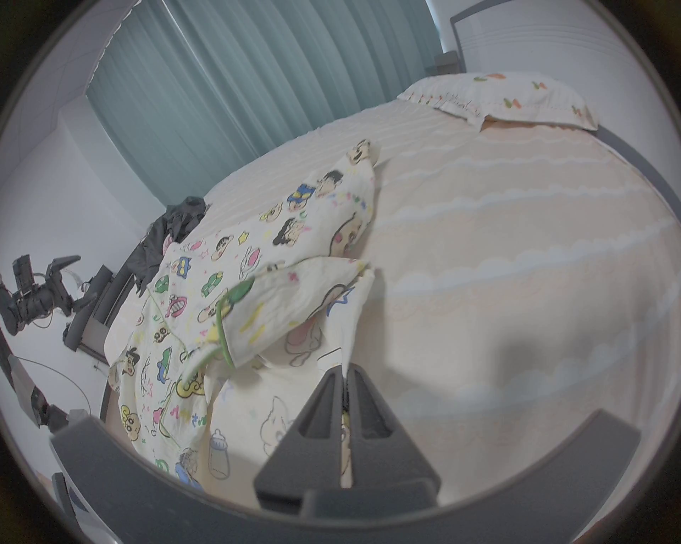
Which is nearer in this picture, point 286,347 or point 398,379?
point 398,379

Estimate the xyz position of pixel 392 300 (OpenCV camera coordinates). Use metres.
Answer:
(0.035, 0.019, 0.119)

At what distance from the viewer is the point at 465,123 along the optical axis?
267 mm

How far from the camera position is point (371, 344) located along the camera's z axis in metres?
0.107

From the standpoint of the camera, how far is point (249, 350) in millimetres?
103

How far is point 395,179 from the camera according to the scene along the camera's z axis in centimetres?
21.3

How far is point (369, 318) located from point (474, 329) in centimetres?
6.5

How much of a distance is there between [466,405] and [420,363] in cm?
3.3

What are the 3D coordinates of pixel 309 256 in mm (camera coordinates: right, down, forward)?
(-23, -11, 132)

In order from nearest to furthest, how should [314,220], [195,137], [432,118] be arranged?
[314,220]
[432,118]
[195,137]

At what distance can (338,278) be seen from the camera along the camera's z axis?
0.122 m

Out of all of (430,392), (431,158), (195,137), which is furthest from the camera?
(195,137)

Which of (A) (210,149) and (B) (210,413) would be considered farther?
(A) (210,149)

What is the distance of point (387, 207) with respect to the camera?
0.183m

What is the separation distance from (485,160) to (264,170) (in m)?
0.708

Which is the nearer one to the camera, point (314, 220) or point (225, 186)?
point (314, 220)

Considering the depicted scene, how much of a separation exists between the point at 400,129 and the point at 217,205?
689 mm

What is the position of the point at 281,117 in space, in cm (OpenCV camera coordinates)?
(-46.3, -121.5, 112.9)

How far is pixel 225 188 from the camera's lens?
86.3 cm

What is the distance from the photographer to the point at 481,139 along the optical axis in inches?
8.18

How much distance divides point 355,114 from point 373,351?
1.129m

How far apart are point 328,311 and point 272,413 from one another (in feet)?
0.280

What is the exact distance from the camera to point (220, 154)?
1.359m
